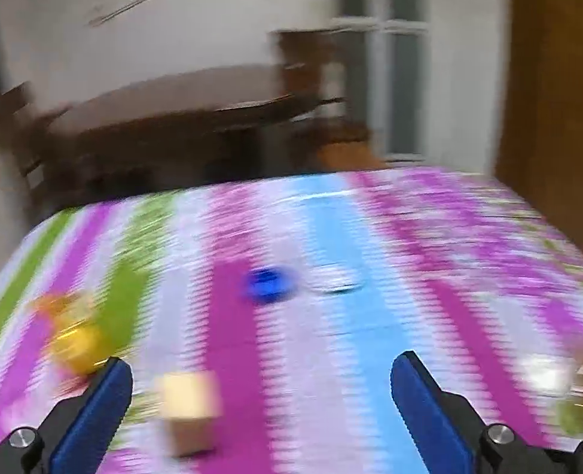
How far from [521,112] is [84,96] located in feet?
8.474

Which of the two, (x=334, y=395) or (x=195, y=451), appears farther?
(x=334, y=395)

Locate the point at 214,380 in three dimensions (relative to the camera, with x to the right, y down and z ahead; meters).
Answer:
(-0.058, 0.109, 0.261)

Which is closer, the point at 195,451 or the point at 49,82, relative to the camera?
the point at 195,451

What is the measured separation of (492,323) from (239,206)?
353mm

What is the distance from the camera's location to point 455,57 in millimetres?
2068

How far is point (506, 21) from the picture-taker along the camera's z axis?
149.2 centimetres

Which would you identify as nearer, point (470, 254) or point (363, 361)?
point (363, 361)

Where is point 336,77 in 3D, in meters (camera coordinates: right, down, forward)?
(0.287, -0.983, 2.110)

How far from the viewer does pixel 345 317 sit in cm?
31.7

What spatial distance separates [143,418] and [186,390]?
5.8 cm

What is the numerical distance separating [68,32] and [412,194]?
2.205m

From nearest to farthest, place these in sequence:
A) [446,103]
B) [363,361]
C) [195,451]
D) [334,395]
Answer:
[195,451]
[334,395]
[363,361]
[446,103]

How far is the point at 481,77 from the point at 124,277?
7.362 ft

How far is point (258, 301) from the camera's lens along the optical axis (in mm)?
338

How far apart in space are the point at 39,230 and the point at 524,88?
7.409ft

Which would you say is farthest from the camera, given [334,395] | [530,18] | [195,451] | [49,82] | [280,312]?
[49,82]

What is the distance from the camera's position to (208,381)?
260mm

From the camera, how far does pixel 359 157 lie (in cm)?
146.4

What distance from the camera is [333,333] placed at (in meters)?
0.300

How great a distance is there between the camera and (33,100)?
178.6cm

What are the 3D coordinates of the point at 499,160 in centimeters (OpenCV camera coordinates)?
(124.5, -47.3, 191.7)

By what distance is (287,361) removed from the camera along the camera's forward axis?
0.908 feet
